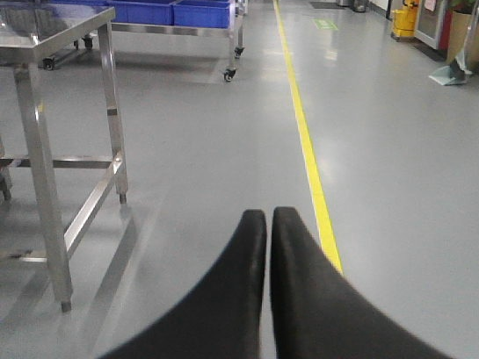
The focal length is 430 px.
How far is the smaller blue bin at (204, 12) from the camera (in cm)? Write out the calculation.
Actual size: about 39.1 cm
Opposite edges: (174, 11), (228, 14)
Size in pixels = sqrt((228 - 174)^2 + (14 - 11)^2) = 54 px
Depth = focal length * actual size / size in pixels = 430 * 39.1 / 54 = 311.4 cm
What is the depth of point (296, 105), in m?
2.875
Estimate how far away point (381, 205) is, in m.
1.842
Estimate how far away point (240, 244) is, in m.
0.096
